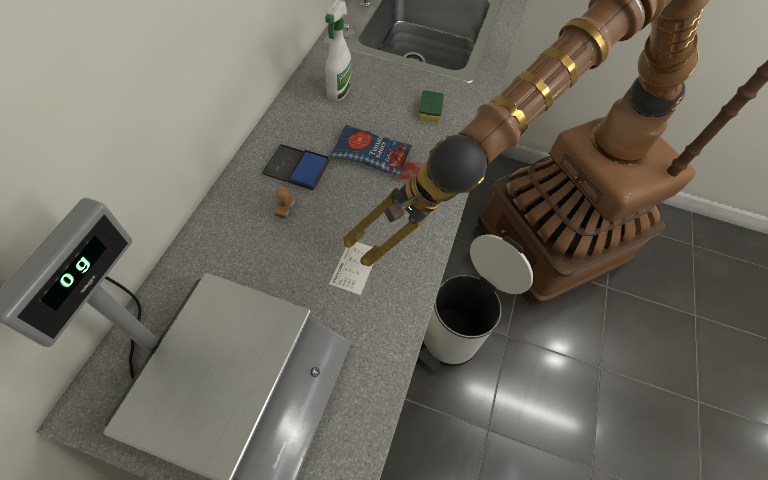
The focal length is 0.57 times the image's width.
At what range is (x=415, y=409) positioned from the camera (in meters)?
1.755

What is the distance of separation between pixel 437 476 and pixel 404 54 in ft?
5.211

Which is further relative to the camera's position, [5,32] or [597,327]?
[597,327]

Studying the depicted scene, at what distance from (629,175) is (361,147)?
946mm

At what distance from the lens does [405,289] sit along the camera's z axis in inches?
40.06

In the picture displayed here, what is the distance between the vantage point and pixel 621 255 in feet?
6.393

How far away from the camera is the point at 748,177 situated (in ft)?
6.938

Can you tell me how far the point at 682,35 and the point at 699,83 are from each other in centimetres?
110.7

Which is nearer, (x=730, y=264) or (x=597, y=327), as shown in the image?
(x=597, y=327)

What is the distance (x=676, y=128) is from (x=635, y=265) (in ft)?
2.147

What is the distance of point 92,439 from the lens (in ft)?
2.683

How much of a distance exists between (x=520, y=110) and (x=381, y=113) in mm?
673

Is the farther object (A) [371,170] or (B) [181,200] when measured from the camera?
(A) [371,170]

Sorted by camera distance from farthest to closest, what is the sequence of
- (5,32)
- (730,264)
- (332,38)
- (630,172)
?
(730,264)
(630,172)
(332,38)
(5,32)

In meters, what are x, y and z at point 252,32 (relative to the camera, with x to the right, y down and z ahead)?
(-0.321, -0.507, 1.093)

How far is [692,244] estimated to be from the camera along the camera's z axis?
89.01 inches

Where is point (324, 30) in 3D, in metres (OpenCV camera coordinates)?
(-0.200, -0.703, 1.502)

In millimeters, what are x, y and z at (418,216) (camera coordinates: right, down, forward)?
(62, -42, 802)

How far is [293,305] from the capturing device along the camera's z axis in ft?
2.847

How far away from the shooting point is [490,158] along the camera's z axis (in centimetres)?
71.6

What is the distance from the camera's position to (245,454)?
74.5 centimetres

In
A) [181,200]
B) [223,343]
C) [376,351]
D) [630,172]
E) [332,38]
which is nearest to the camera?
[223,343]

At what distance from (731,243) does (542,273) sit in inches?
46.99
